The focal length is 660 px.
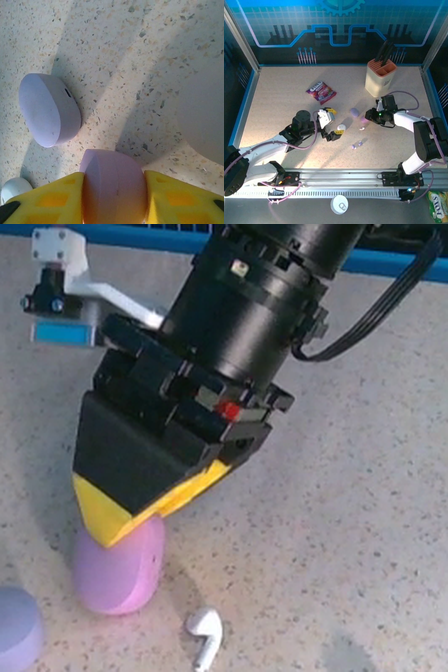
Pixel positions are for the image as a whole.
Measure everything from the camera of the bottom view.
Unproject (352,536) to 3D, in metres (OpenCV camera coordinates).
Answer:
(0.070, 0.048, 0.363)

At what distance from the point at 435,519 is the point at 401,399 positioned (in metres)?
0.116

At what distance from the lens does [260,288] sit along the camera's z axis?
0.873 ft

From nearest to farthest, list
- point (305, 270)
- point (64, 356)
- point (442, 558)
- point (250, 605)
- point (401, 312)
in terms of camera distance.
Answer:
1. point (305, 270)
2. point (250, 605)
3. point (442, 558)
4. point (64, 356)
5. point (401, 312)

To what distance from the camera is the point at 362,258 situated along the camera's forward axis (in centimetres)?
67.5

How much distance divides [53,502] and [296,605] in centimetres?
15.7

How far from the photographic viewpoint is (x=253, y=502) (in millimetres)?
384

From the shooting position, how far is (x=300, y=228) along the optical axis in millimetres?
259

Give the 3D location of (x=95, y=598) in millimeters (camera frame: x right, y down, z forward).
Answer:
(-62, 72, 311)

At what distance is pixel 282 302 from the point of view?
0.884 feet

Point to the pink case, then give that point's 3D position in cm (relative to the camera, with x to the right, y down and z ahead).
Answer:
(118, 571), at (-5.0, 5.9, 30.7)

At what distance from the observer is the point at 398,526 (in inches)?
14.50

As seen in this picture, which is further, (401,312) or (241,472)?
(401,312)

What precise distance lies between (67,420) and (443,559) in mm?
256

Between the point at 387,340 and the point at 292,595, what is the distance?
0.265 m

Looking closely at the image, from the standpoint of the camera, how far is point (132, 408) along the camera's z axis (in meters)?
0.284

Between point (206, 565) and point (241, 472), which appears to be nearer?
point (206, 565)

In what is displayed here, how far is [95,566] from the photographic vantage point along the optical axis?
30.9 cm
